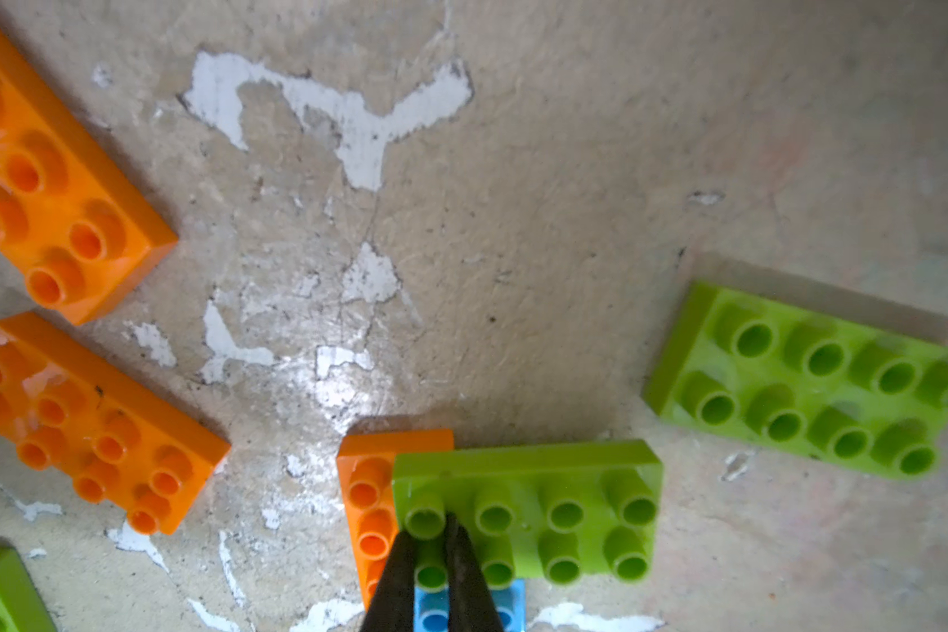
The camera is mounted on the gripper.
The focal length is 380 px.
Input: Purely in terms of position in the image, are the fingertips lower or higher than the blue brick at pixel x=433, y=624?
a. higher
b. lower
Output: a
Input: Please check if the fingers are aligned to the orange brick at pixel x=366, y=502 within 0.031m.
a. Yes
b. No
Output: a
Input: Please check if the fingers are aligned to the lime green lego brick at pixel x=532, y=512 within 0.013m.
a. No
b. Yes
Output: a
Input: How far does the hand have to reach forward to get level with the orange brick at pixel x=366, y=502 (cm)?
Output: 0.9cm
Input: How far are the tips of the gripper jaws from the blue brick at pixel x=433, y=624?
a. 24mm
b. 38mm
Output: a
